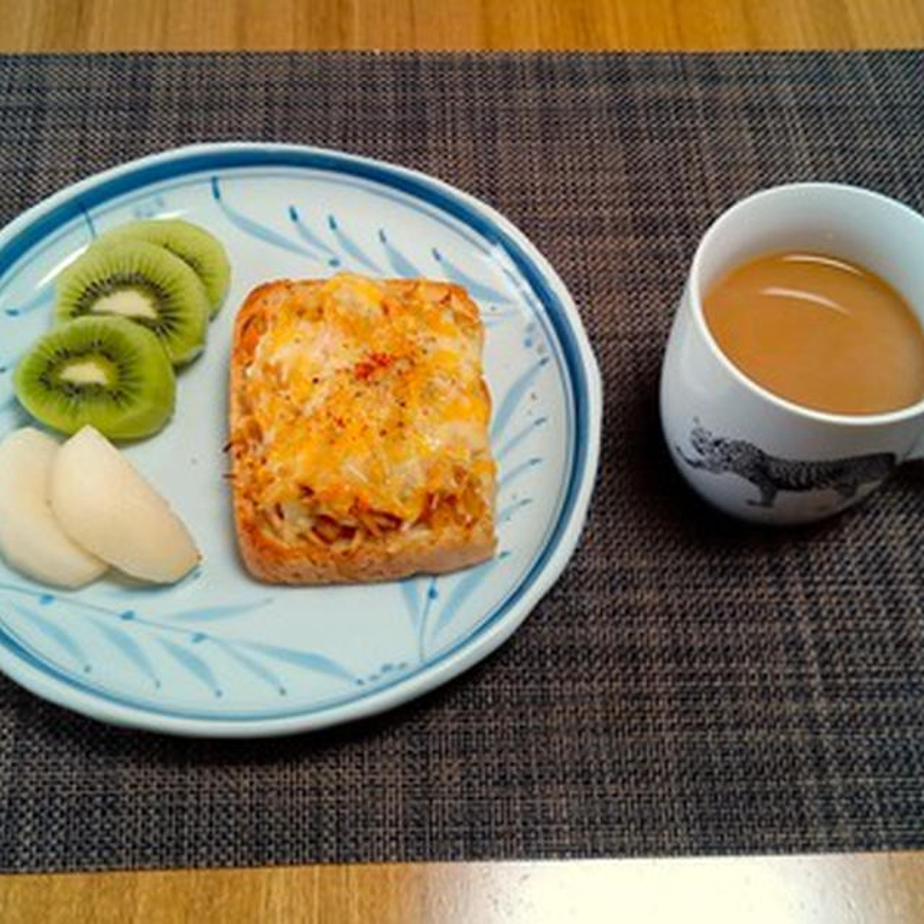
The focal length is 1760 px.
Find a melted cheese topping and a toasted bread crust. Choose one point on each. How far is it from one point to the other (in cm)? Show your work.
Melted cheese topping: pixel (370, 399), depth ≈ 65.9 cm
Toasted bread crust: pixel (308, 552), depth ≈ 65.5 cm
Difference in the image plane ≈ 6.2 cm
Depth difference = 65.9 - 65.5 = 0.4 cm
Distance = sqrt(difference in the image plane^2 + depth difference^2) = sqrt(6.2^2 + 0.4^2) = 6.2 cm
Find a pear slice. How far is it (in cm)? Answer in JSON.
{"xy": [117, 511], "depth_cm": 64.5}
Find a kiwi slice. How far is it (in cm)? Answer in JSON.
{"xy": [98, 378], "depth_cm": 67.8}
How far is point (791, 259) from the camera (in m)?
0.68
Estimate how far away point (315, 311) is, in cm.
67.9
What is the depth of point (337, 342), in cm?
67.1
